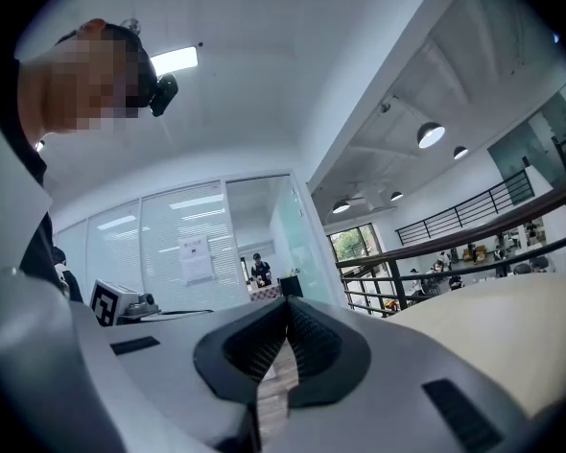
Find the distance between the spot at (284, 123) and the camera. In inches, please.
approx. 85.3 in

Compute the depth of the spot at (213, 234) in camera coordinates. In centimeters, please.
approx. 147.1 cm

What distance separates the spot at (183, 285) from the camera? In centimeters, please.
approx. 126.5 cm

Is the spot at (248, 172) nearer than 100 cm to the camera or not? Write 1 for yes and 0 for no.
0

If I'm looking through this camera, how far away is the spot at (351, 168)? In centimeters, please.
approx. 405.8 cm

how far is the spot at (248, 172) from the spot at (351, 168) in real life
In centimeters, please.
approx. 361.4 cm

